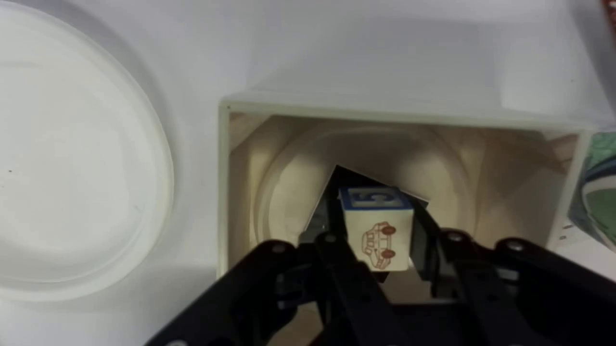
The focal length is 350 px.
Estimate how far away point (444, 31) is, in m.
0.171
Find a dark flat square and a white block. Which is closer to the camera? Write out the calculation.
Dark flat square: pixel (353, 178), depth ~ 18.8 cm
White block: pixel (380, 242), depth ~ 15.4 cm
Depths: 15.4 < 18.8
Closer: white block
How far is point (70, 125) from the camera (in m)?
0.179
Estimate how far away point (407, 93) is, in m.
0.179
